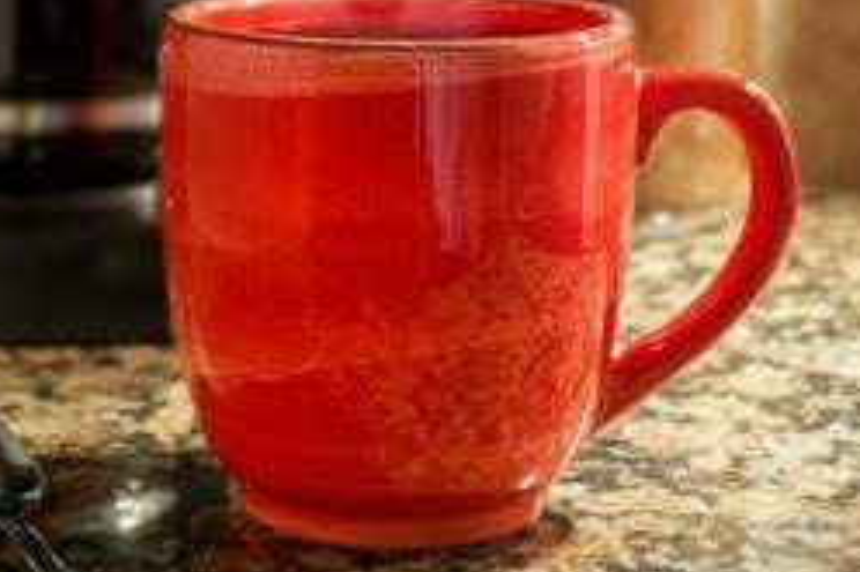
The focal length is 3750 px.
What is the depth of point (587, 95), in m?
0.81
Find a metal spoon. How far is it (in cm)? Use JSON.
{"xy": [1, 497], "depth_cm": 83.7}
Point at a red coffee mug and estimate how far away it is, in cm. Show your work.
Pixel: (421, 247)
Edge pixels: (192, 393), (726, 74)
Apparent size = √((726 - 192)² + (393 - 74)²) = 622 px
True size ≈ 13.4 cm
Depth = focal length × true size / apparent size = 3750 × 13.4 / 622 = 80.8 cm
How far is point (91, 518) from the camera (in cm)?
84.4
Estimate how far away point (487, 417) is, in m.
0.81
